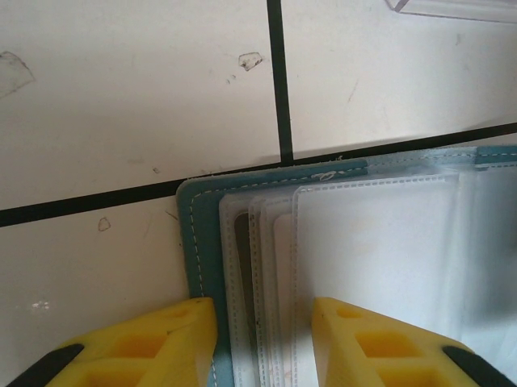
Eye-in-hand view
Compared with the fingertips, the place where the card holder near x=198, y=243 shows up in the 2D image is higher.
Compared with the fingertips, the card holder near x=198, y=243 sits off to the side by 1.7cm left.
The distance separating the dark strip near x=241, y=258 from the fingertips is 1.9cm.
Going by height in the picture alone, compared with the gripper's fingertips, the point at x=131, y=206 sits higher.
